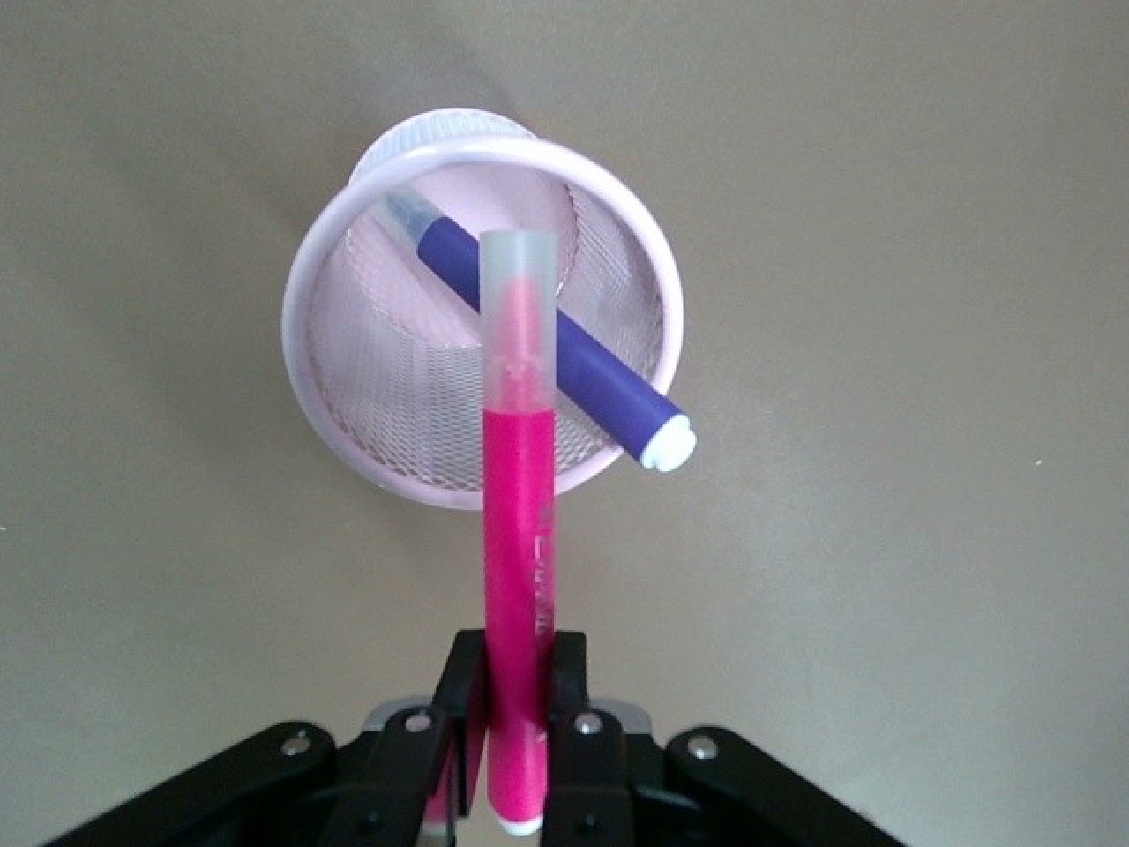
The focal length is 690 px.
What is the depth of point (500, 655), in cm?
14.3
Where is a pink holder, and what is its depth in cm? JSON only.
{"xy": [380, 397], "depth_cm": 19.0}
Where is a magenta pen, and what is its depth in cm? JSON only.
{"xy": [519, 512], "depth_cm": 13.7}
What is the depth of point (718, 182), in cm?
24.5
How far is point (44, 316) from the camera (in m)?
0.22
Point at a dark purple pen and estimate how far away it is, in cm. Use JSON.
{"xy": [590, 371], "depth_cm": 15.5}
